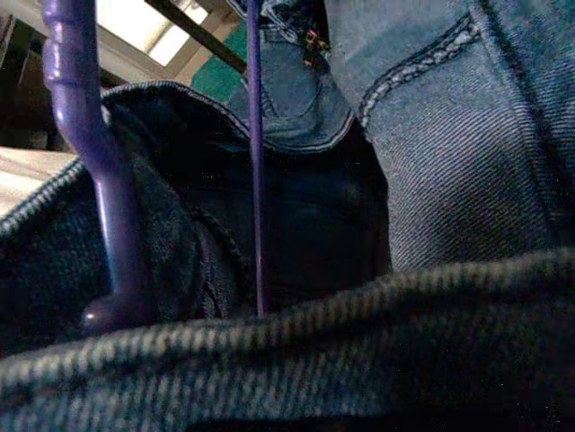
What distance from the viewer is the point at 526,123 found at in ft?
0.259

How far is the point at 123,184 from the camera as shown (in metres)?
0.068

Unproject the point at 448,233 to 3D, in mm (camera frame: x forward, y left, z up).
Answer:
(84, -37, -4)

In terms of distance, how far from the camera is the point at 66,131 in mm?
65

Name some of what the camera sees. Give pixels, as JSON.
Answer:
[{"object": "purple hanger bar", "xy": [99, 180]}]

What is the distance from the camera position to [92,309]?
6.3cm

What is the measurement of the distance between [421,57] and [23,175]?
1.638 ft

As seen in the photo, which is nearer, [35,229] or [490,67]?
[35,229]

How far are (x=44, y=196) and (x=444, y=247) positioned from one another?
0.081 meters

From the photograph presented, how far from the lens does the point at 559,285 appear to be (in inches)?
2.11

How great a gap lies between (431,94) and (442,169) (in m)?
0.024

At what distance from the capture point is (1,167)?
1.430ft

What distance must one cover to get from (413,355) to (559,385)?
0.076 ft

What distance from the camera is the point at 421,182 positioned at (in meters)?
0.088

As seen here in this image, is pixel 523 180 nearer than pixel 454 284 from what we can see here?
No

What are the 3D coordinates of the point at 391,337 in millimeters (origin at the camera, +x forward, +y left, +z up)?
(56, -16, -19)

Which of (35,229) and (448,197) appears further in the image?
(448,197)

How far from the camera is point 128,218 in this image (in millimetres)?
68
